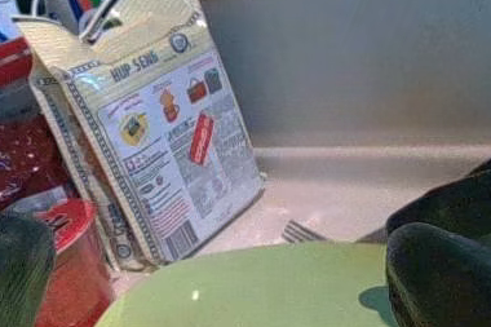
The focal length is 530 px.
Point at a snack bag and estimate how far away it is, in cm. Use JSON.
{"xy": [149, 94], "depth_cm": 40.5}
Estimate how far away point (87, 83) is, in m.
0.382
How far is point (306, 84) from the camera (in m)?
0.439
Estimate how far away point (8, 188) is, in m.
0.432
